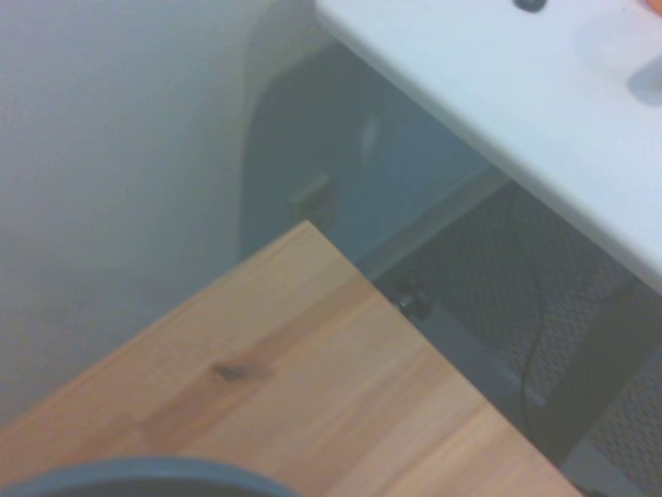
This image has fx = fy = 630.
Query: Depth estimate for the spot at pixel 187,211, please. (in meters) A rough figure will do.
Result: 0.84 meters
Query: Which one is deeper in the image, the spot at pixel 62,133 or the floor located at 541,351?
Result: The floor located at 541,351
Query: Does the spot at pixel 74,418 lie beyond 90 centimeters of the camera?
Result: Nope
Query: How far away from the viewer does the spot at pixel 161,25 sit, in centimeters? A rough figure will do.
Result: 62 centimeters
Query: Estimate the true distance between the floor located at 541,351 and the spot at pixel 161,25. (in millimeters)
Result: 905 millimeters
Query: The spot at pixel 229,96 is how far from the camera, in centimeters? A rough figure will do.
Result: 74 centimeters
